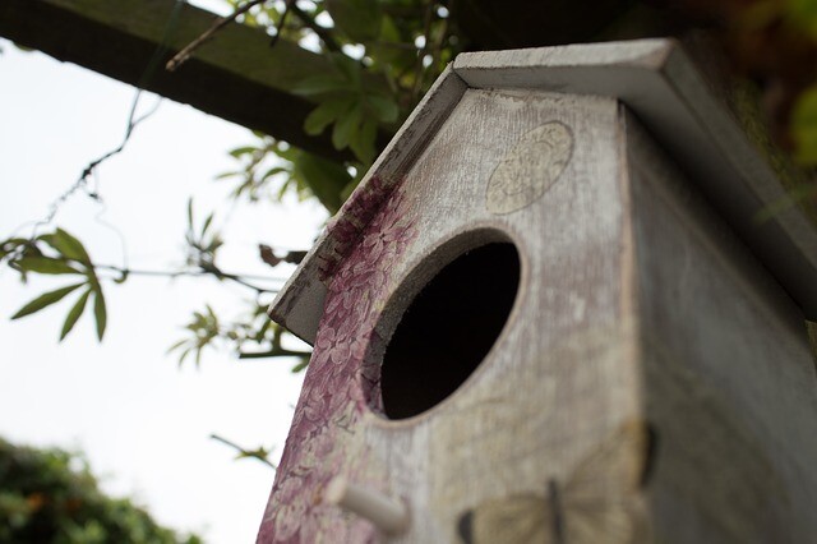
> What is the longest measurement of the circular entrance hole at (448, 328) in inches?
1.8
